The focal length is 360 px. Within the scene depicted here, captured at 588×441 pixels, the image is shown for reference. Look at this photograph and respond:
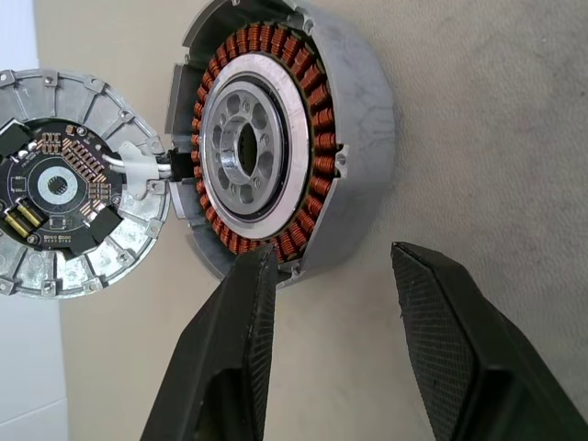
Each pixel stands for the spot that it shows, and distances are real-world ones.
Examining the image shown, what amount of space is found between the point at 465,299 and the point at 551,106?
4.5 cm

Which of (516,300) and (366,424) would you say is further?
(366,424)

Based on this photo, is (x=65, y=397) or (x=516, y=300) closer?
(x=516, y=300)

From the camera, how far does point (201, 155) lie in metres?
0.138

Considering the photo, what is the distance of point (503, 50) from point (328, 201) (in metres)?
0.052

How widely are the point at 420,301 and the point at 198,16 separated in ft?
0.370

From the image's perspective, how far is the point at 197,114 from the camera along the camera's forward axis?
0.140 m

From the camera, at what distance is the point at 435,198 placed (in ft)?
0.320

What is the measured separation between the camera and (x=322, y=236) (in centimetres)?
9.2

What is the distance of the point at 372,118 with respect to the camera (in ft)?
0.293

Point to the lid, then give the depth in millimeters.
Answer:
(69, 184), 148 millimeters

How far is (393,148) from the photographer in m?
0.098

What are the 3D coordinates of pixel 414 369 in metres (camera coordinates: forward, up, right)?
(0.102, -0.041, 0.034)

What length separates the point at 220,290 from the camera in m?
0.084

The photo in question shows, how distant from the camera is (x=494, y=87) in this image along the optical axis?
0.084 m

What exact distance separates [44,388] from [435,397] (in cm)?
76.3

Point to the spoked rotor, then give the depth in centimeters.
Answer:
(246, 151), 12.6 centimeters

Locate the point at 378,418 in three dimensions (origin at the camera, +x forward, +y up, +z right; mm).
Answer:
(120, -64, 28)

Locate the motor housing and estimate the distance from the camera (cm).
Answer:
(280, 137), 10.4 cm

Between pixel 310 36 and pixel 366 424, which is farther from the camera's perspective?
pixel 366 424
